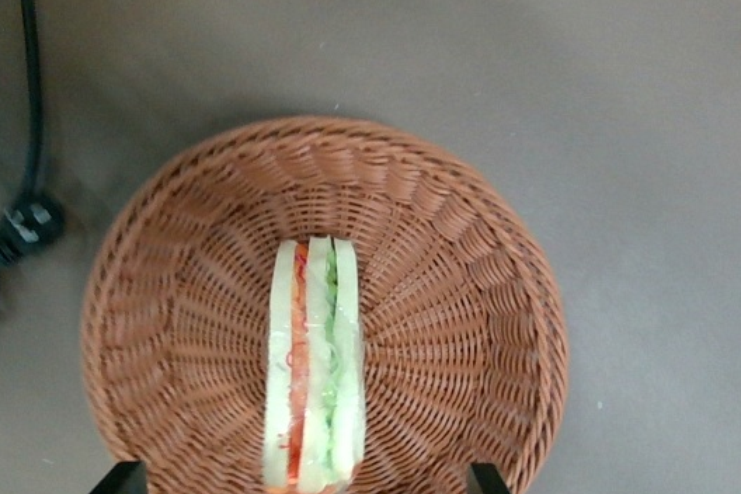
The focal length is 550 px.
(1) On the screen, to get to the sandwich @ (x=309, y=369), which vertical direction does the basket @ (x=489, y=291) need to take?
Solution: Down
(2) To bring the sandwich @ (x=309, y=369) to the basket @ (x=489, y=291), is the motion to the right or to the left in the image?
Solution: Right
